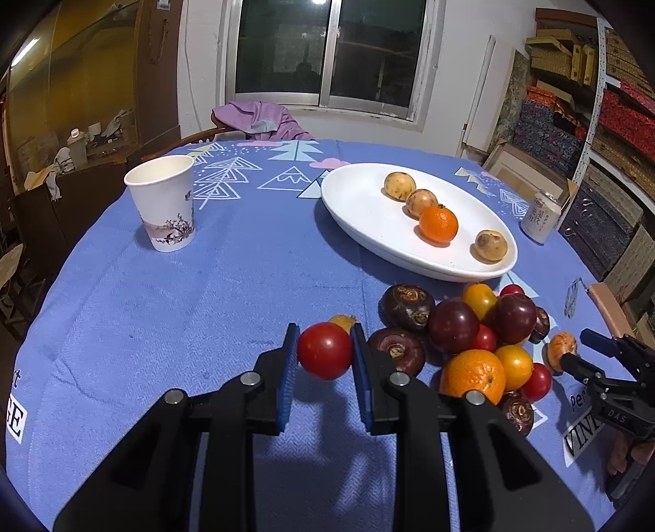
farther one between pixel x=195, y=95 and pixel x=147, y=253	Pixel x=195, y=95.
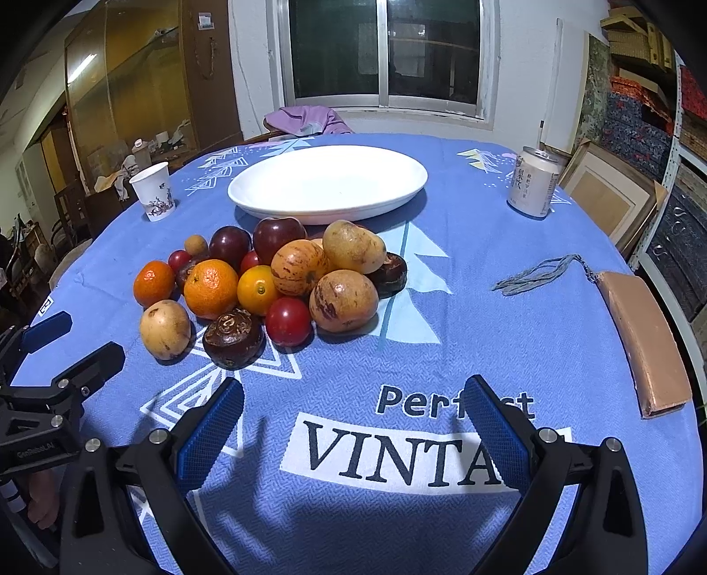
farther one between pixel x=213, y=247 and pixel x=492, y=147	Pixel x=492, y=147.
